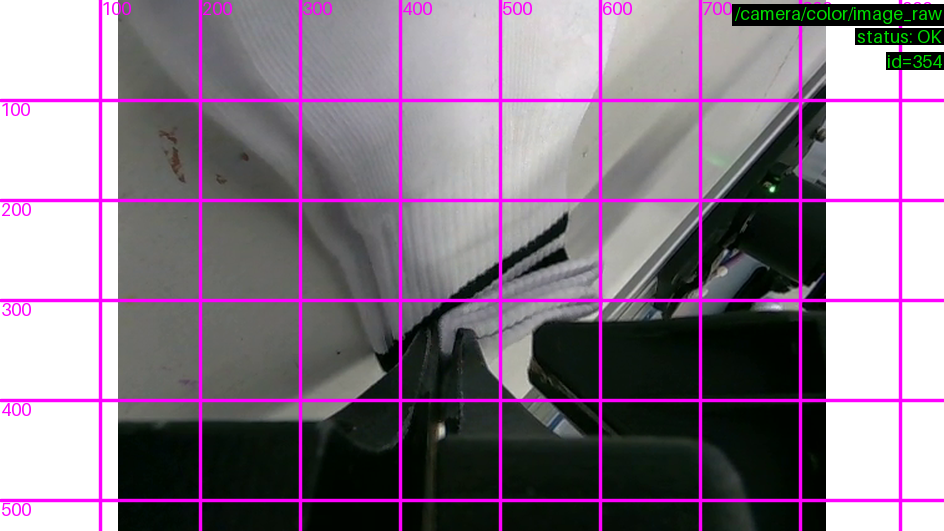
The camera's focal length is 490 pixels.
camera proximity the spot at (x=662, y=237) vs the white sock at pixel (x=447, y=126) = The white sock at pixel (x=447, y=126).
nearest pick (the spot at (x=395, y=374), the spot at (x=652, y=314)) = The spot at (x=395, y=374).
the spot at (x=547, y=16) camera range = 11.5 cm.
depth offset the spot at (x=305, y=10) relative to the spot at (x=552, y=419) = -22.7 cm.
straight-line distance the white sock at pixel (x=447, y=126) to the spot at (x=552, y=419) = 23.8 cm.
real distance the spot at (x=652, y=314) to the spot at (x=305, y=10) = 33.4 cm.
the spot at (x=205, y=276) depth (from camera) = 9.1 cm.
